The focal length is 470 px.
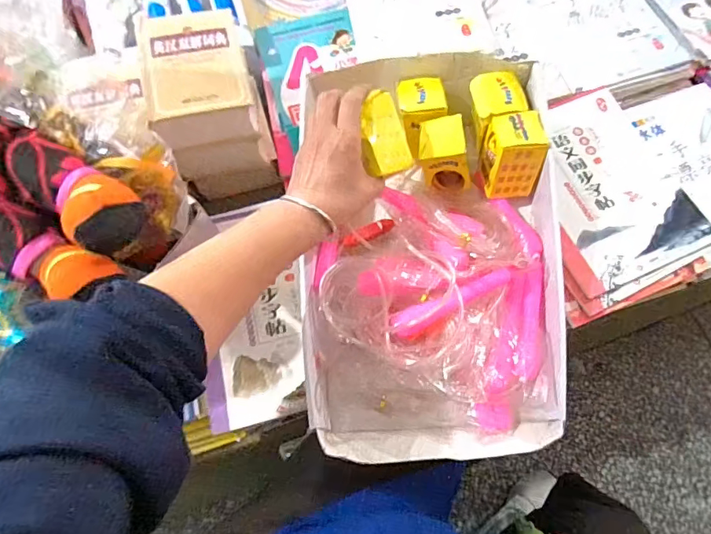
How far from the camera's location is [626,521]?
53.7cm

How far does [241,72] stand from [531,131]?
0.33m

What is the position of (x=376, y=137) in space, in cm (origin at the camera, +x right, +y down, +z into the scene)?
(2.4, -12.5, 46.9)

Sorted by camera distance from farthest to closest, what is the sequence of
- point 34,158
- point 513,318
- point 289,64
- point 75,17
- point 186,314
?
point 75,17
point 289,64
point 513,318
point 34,158
point 186,314

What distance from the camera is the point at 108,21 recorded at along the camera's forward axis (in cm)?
76.5

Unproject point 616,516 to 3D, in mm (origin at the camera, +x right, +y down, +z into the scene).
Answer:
(333, 318, 546)

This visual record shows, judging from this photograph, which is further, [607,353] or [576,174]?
[607,353]

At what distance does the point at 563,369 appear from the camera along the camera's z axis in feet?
1.48

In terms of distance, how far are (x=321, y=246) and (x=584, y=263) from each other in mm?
301

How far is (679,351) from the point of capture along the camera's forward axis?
1.01 metres

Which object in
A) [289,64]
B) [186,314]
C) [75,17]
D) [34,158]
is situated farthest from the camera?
[75,17]

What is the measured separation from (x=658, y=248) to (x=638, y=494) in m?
0.69

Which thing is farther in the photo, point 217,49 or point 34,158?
point 217,49

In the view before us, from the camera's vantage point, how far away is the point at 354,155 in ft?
1.41

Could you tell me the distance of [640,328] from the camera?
3.393ft

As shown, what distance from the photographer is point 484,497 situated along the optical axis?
94.0 cm

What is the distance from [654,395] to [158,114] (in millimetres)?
1087

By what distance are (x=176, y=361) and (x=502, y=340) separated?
30.5 cm

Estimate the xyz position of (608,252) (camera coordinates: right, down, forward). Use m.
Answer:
(0.296, -0.017, 0.518)

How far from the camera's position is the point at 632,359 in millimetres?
1015

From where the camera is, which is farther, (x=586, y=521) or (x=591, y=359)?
(x=591, y=359)

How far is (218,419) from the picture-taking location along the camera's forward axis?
19.74 inches

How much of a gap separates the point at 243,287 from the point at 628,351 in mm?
985
